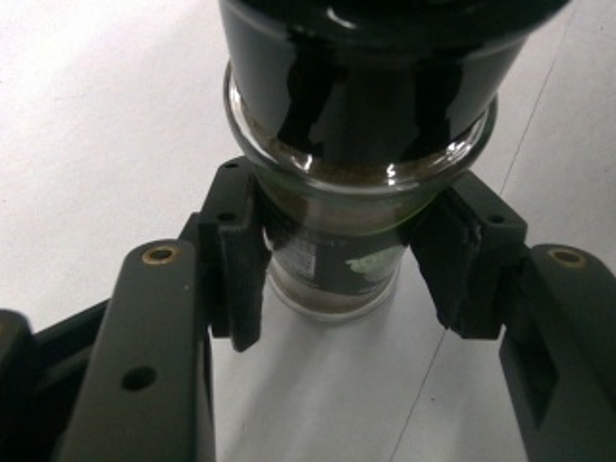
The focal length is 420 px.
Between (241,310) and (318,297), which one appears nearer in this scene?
(241,310)

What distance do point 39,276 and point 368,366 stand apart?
0.351 feet

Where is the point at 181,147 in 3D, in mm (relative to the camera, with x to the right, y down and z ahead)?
(-47, -31, 155)

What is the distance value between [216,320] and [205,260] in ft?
0.039

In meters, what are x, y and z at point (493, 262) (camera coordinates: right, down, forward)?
(0.031, 0.005, 0.070)

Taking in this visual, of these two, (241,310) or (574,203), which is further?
(574,203)

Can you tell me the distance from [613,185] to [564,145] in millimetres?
22

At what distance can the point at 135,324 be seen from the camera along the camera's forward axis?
0.169 ft

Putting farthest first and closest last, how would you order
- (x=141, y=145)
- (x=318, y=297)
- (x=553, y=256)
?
(x=141, y=145) → (x=318, y=297) → (x=553, y=256)

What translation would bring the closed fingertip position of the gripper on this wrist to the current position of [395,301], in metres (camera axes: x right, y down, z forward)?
(0.021, 0.026, 0.022)

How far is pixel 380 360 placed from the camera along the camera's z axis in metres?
0.121

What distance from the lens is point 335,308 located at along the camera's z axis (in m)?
0.105

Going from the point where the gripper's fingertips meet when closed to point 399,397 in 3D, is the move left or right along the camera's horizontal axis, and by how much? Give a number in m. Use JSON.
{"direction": "right", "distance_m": 0.019}

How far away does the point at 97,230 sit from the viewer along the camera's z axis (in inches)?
5.52

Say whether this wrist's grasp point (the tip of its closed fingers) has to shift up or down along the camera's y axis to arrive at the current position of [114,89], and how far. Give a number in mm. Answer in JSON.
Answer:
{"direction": "up", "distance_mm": 52}

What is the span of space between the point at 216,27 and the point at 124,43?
0.130 feet

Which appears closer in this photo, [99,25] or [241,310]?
[241,310]

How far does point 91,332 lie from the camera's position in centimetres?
6.3

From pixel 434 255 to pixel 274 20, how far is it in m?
0.060

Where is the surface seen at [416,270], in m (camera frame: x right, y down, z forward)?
(0.035, 0.013, 0.133)

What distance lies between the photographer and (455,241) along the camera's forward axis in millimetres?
75

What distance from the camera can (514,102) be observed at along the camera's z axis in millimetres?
164

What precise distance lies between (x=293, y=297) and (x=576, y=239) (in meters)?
0.100

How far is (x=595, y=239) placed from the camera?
0.452ft

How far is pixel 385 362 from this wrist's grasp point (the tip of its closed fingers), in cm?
4.8

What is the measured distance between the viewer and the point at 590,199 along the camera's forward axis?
0.475 ft

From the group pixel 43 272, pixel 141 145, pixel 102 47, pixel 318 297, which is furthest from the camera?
pixel 102 47
